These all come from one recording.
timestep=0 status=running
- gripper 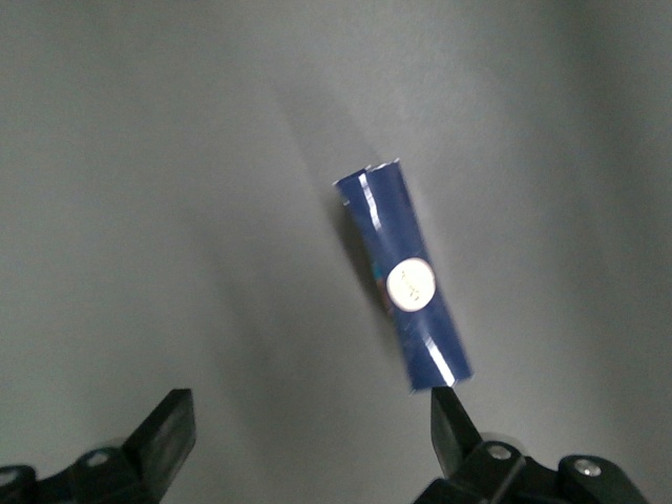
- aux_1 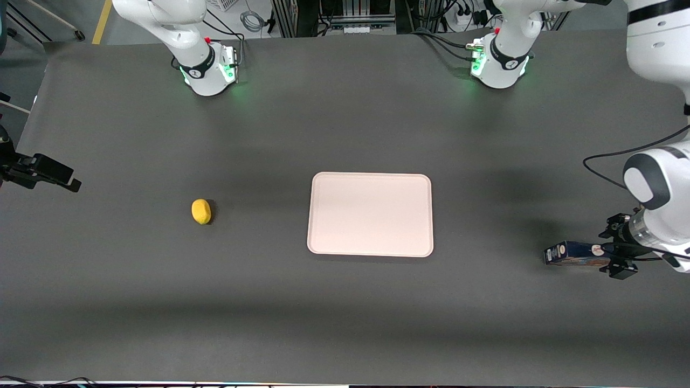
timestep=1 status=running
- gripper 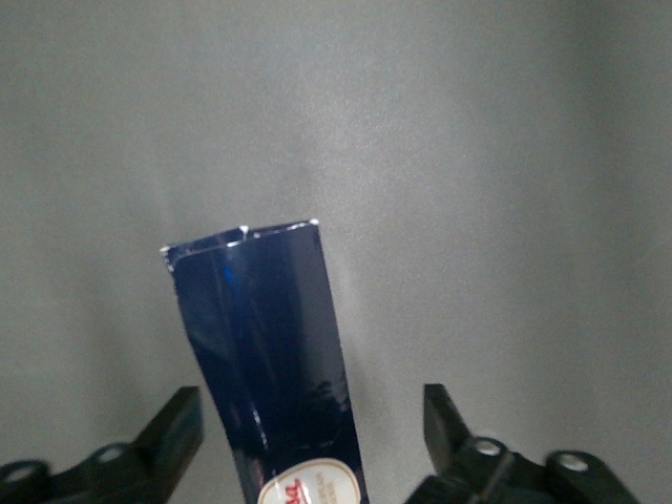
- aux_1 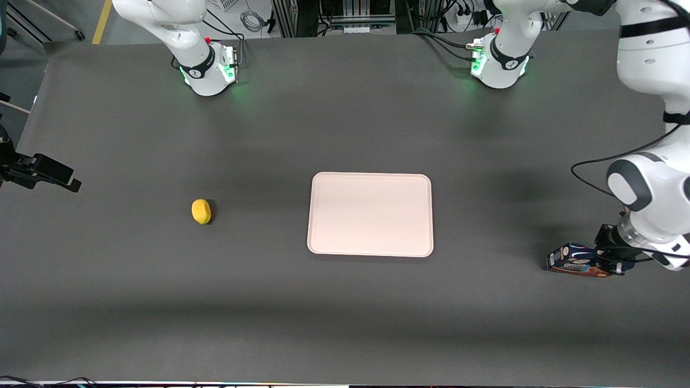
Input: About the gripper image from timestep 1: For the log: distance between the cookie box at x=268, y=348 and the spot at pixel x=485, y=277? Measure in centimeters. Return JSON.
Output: {"estimate_cm": 17.3}
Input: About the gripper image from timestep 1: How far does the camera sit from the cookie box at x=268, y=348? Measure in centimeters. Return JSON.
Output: {"estimate_cm": 13.5}
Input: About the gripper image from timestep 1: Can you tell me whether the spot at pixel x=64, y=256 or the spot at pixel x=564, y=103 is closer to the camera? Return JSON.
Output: {"estimate": "spot at pixel x=64, y=256"}
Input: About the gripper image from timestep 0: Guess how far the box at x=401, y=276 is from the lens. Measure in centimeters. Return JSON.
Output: {"estimate_cm": 26.1}
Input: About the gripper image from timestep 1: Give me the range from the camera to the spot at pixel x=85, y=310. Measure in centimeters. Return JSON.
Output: {"estimate_cm": 22.4}
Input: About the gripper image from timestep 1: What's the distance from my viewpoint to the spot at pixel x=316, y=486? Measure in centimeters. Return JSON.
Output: {"estimate_cm": 14.2}
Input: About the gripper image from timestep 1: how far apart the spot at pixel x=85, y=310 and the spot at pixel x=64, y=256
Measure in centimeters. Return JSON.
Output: {"estimate_cm": 3.1}
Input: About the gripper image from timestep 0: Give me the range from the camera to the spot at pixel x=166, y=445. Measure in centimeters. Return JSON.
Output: {"estimate_cm": 12.6}
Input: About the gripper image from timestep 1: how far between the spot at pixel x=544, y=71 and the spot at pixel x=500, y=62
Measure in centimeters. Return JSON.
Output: {"estimate_cm": 3.0}
